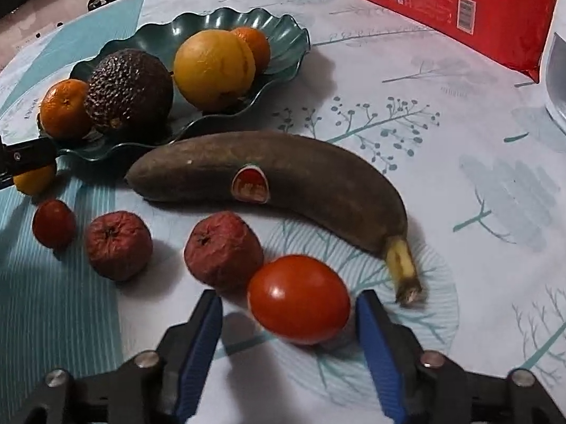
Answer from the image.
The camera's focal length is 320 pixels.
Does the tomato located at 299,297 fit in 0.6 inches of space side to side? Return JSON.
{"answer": false}
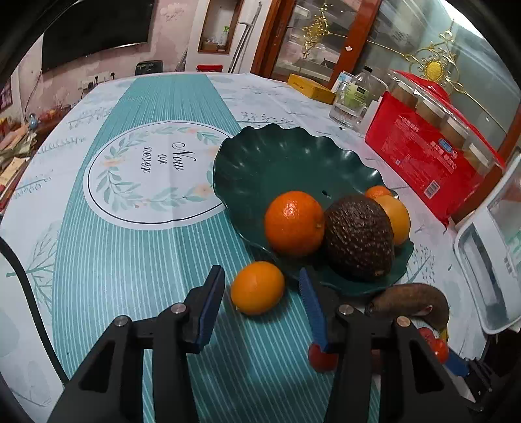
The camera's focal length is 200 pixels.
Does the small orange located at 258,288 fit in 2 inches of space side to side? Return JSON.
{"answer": true}
